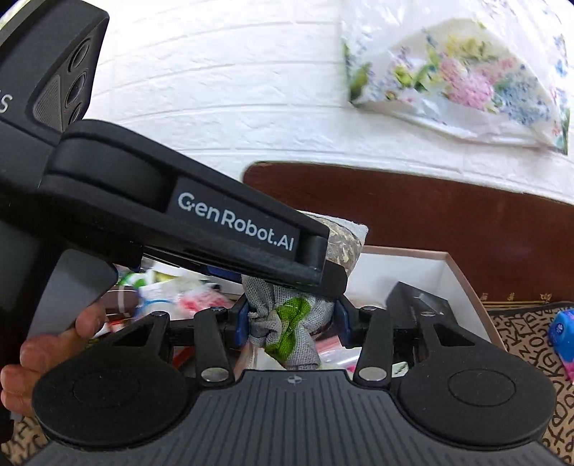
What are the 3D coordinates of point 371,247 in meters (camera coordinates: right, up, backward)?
(0.126, -0.022, -0.427)

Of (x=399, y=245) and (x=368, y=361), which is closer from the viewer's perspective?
(x=368, y=361)

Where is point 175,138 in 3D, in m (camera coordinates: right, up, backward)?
(-0.222, 0.180, -0.445)

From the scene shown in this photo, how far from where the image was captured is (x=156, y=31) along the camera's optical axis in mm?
365

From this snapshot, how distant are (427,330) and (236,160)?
1.392 ft

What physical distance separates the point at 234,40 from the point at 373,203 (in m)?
0.37

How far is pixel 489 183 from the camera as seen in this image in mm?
378

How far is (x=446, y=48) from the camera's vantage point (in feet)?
0.88

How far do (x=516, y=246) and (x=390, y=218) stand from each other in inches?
10.66

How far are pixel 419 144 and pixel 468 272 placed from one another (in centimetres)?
24.6

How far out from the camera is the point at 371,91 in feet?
1.06

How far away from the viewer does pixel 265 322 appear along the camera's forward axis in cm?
11.3

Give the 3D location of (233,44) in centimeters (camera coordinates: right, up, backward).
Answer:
(-10.6, 32.7, -36.8)

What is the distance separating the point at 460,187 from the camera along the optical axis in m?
0.37

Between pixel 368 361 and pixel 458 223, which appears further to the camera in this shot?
pixel 458 223

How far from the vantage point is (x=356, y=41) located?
0.998 feet

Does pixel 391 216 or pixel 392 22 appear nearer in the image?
pixel 392 22

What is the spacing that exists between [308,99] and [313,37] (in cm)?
11.1

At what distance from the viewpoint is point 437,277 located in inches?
16.52

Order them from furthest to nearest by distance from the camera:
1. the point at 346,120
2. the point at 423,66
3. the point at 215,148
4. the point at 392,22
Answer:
1. the point at 215,148
2. the point at 346,120
3. the point at 423,66
4. the point at 392,22

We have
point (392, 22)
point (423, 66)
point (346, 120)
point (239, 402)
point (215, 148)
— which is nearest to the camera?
point (239, 402)

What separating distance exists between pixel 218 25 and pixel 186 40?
69 mm

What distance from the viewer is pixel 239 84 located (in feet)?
1.29
